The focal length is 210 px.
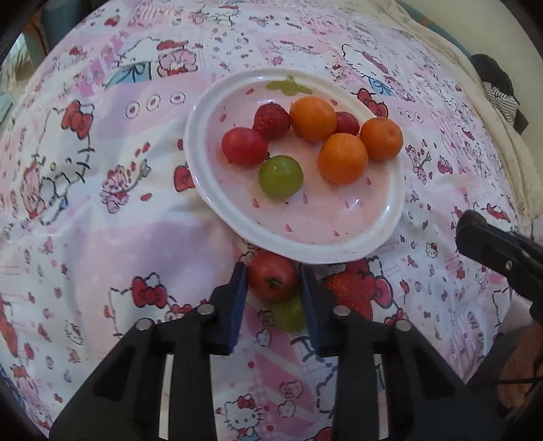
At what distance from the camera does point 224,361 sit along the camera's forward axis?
10.7 centimetres

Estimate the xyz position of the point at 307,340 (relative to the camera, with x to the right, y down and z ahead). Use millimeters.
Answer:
(23, 81, 121)

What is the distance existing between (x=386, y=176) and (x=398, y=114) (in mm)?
119

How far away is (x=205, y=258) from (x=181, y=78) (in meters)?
0.16

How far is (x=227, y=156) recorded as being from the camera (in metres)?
0.15

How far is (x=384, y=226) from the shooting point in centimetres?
15.1

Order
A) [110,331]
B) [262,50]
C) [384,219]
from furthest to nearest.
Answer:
[262,50]
[384,219]
[110,331]

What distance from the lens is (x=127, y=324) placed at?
0.304ft

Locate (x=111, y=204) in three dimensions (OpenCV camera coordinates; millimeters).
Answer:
(-115, -9, 116)

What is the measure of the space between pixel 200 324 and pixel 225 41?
30.0cm

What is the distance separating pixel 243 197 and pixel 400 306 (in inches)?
6.22

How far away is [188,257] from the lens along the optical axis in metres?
0.12

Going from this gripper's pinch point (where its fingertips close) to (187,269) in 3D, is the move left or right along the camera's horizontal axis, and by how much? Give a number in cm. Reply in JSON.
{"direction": "left", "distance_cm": 5.3}

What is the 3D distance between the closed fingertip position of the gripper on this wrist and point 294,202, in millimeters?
60

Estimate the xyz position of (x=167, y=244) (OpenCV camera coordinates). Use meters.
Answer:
(-0.064, 0.016, 0.115)

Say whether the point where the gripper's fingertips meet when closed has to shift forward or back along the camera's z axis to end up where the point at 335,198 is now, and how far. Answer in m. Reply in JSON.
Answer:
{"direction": "forward", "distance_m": 0.044}

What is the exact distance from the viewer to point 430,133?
22.6cm

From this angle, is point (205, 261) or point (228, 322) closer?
point (228, 322)

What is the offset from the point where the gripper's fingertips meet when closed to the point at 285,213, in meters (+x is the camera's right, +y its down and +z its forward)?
(0.010, -0.038, 0.025)

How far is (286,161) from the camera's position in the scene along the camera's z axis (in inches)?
5.67

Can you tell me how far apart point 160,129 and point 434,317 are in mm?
300

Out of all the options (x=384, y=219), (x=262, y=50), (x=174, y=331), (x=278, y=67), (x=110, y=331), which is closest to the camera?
(x=174, y=331)

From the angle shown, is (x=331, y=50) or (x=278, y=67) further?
(x=331, y=50)

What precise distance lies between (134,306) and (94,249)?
0.153ft

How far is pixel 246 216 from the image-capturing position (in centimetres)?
13.2

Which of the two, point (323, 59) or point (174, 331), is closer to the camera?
point (174, 331)

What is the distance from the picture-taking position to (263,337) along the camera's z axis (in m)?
0.12
